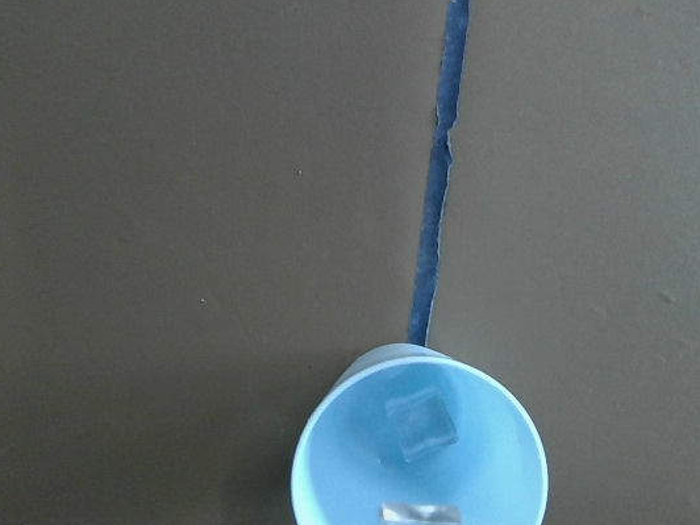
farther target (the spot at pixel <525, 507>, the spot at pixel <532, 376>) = spot at pixel <532, 376>
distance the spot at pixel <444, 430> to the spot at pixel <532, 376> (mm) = 46
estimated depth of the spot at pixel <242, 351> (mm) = 268
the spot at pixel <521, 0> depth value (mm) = 259
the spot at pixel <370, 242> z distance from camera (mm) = 265
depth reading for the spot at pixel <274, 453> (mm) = 270
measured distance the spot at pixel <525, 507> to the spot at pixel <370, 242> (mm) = 122
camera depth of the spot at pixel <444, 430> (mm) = 262
